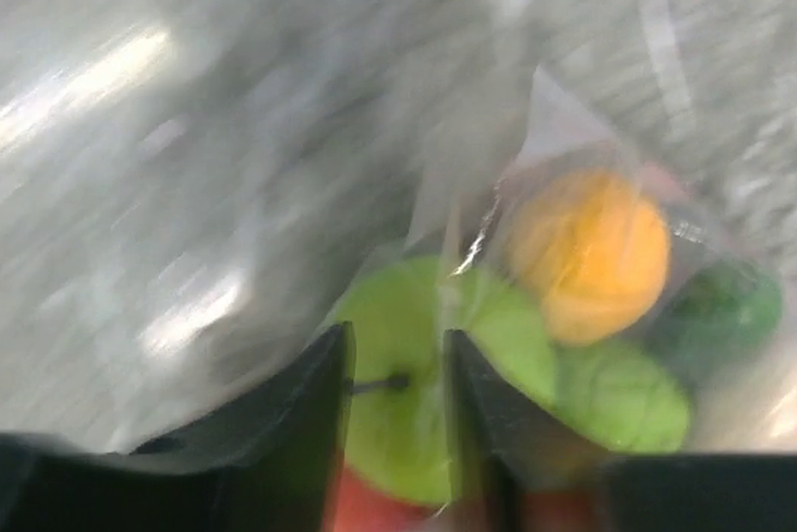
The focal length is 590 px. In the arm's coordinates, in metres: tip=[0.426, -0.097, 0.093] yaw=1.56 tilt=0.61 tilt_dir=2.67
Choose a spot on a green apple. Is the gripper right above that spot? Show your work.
Green apple: pixel (397, 307)
Going straight down, the gripper lands at: (375, 304)
Error right in the image ≈ 0.006 m
Error up in the image ≈ 0.000 m
Image right, in the arm's axes = (cos(yaw), sin(yaw)) = (cos(1.56), sin(1.56)) = (0.011, 1.000)
Image up, in the arm's axes = (-sin(yaw), cos(yaw)) = (-1.000, 0.011)
Move = error right × image right + error up × image up = 0.006 × (0.011, 1.000) + 0.000 × (-1.000, 0.011) = (0.000, 0.006) m
Goal = tip + move = (0.426, -0.097) + (0.000, 0.006) = (0.426, -0.091) m
Distance to move = √(0.000² + 0.006²) = 0.006 m
Lined up (within 0.02 m)? 0.006 < 0.02, so yes
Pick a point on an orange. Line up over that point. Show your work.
Orange: pixel (588, 248)
Going straight down, the gripper lands at: (375, 304)
Error right in the image ≈ 0.066 m
Error up in the image ≈ 0.014 m
Image right, in the arm's axes = (cos(yaw), sin(yaw)) = (cos(1.56), sin(1.56)) = (0.011, 1.000)
Image up, in the arm's axes = (-sin(yaw), cos(yaw)) = (-1.000, 0.011)
Move = error right × image right + error up × image up = 0.066 × (0.011, 1.000) + 0.014 × (-1.000, 0.011) = (-0.013, 0.066) m
Goal = tip + move = (0.426, -0.097) + (-0.013, 0.066) = (0.413, -0.031) m
Distance to move = √((-0.013)² + 0.066²) = 0.067 m
Lined up before the move (within 0.02 m)? 0.067 ≥ 0.02, so no
